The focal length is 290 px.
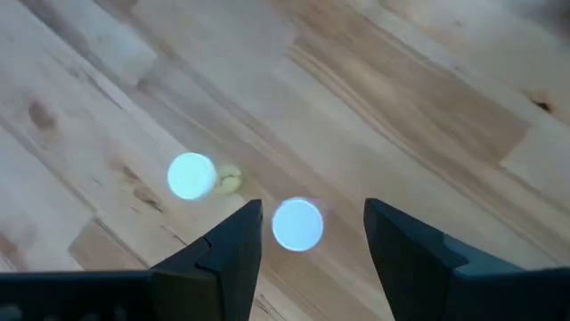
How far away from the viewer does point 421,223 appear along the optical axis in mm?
83

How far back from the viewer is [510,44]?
19.4 centimetres

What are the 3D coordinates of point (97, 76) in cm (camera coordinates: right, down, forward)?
(-16.8, -7.4, 24.9)

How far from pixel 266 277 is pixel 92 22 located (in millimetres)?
265

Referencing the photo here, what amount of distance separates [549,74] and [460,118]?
0.200 ft

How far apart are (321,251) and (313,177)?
0.052 meters

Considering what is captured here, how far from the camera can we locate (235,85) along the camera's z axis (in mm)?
226

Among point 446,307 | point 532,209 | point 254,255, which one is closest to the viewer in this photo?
point 446,307

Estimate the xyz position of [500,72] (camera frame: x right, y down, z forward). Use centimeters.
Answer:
(14.1, -6.0, 19.4)

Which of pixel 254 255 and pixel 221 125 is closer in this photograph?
pixel 254 255

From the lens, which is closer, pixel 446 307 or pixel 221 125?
pixel 446 307

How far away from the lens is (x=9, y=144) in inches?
10.26

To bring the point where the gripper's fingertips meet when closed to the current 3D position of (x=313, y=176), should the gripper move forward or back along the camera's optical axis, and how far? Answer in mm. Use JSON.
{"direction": "forward", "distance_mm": 101}

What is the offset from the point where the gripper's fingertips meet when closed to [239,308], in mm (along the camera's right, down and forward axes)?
(-24, 19, -35)

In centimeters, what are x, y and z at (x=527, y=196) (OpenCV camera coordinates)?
(15.2, 2.3, 18.5)

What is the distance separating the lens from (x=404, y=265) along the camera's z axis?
77 mm

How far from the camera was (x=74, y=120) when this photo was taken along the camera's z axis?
250mm

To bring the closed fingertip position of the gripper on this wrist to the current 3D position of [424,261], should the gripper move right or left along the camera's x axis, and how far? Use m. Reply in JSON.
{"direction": "right", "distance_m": 0.021}

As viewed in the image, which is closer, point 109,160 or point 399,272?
point 399,272

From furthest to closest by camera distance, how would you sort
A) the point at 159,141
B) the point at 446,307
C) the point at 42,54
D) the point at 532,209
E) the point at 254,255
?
the point at 42,54 → the point at 159,141 → the point at 532,209 → the point at 254,255 → the point at 446,307

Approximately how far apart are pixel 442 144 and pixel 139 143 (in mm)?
231

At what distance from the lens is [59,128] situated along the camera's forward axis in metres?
0.252

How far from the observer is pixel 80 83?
0.252 metres

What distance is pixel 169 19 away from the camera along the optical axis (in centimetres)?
24.1

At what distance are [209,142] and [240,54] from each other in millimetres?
73

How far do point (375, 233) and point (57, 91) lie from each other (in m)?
0.298

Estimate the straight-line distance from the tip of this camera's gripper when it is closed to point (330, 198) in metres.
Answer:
0.100
